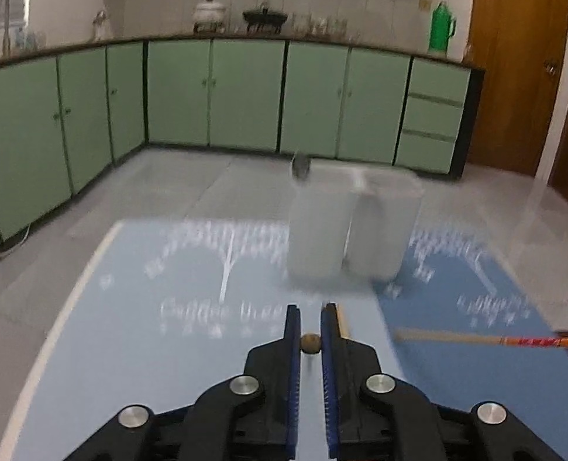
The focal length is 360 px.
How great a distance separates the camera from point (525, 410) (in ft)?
0.85

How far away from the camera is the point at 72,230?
1.42m

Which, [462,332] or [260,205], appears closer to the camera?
[462,332]

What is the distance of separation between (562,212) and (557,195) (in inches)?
15.75

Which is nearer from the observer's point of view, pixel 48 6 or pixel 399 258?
pixel 399 258

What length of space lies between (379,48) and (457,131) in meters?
0.71

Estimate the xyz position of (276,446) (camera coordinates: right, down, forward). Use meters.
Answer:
(-0.002, 0.044, 0.063)

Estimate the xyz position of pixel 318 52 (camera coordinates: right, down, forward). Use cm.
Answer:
(18.9, -103.6, 190.4)

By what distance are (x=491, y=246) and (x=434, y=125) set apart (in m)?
0.88

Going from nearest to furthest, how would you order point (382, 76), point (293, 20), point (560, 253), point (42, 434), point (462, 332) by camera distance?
point (42, 434) < point (462, 332) < point (560, 253) < point (382, 76) < point (293, 20)

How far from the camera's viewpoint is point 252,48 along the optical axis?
6.392 ft

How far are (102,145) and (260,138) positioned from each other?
0.99 metres

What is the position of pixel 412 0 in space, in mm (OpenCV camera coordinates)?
(898, -1660, 2068)

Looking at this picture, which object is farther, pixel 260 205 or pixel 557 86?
pixel 557 86

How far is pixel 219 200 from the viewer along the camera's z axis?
174.9 centimetres

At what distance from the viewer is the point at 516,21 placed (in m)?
1.96

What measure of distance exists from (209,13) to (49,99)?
1.27 meters

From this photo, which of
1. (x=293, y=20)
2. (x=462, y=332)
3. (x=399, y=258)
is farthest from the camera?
(x=293, y=20)

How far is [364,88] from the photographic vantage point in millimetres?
1970

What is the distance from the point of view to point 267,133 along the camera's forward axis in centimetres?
221.6

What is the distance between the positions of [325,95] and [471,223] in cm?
112.2

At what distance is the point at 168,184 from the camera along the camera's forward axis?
6.132 ft

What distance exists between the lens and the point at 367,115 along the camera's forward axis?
2051 mm
